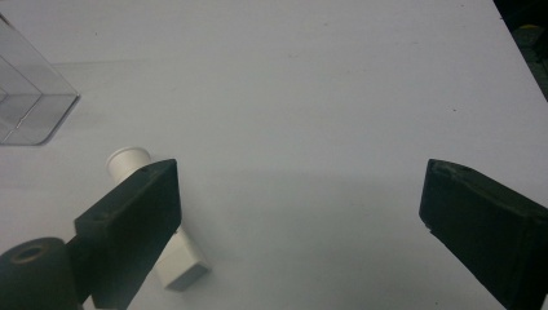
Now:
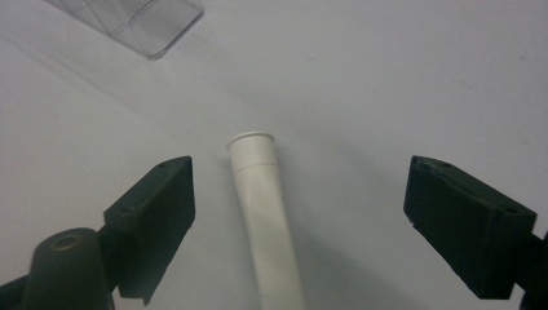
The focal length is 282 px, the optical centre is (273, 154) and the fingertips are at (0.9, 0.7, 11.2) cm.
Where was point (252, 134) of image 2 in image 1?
[126, 150]
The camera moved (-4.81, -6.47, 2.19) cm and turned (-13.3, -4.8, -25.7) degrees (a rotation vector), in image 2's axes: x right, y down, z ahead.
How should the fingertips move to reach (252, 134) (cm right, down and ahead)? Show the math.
Match in image 1: (126, 150)
Lens distortion: small
Corrected for the turn = (126, 150) rotated by (13.3, 4.8, 25.7) degrees = (178, 26)
Shift in y = 26 - 134 = -108 px
Pixels from centre = 26 - 154 = -128 px
Depth = (focal length * move down - pixels from centre * move ahead) / shift = (282 * (-6.47) - (-128) * 2.19) / (-108) = (-1824.54 - (-280.32)) / (-108) = -1544.22 / (-108) = 14.3 cm
Right of the camera = (x - centre x) * depth / focal length = (252 - 273) * 14.3 / 282 = -1.1 cm
Down from the camera = (y - centre y) * depth / focal length = (134 - 154) * 14.3 / 282 = -1.0 cm
Offset = (right, down, depth) - fingertips = (-1.1, -1.0, 14.3) - (0.9, 0.7, 11.2) = (-2.0, -1.7, 3.1) cm
Would closing now pinch that exact spot? no
